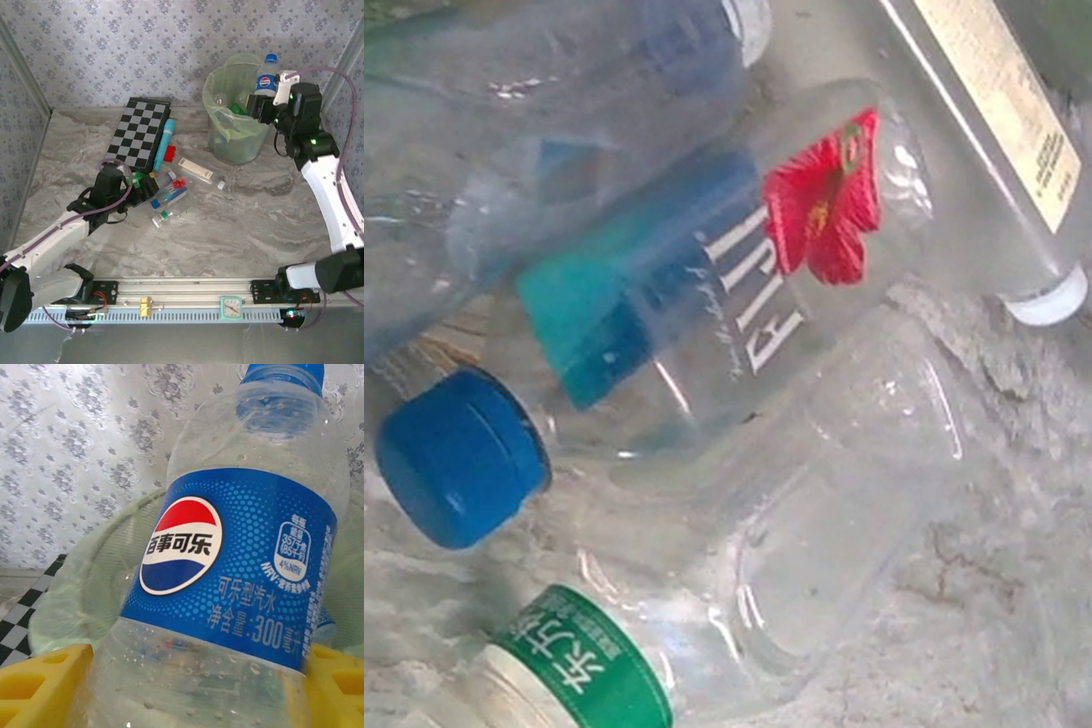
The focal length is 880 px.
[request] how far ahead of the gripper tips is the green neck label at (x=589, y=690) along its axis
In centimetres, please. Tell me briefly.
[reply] 4.9cm ahead.
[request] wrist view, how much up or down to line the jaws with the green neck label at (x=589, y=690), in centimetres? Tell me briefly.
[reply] A correction of 7.7cm down.
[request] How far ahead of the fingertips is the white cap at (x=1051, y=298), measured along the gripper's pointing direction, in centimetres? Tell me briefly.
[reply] Around 21.0cm to go.
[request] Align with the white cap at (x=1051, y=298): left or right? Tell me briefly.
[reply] Hmm, right.
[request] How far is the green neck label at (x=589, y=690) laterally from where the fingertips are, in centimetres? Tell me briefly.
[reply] 1.7cm left to line up with the green neck label at (x=589, y=690).
